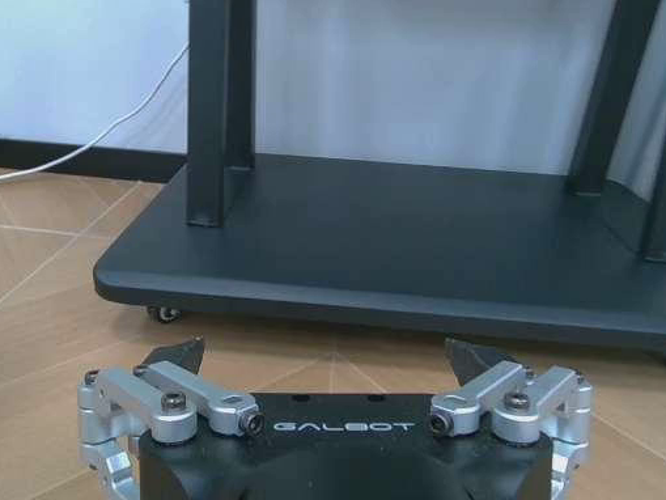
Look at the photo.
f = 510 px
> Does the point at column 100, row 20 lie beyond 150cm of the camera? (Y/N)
N
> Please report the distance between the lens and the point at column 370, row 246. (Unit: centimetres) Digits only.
59.2
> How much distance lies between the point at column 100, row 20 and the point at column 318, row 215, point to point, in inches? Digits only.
21.3
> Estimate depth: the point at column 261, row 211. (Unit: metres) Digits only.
0.654
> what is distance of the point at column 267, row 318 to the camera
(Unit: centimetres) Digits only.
59.9
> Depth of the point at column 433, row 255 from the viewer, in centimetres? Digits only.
58.3
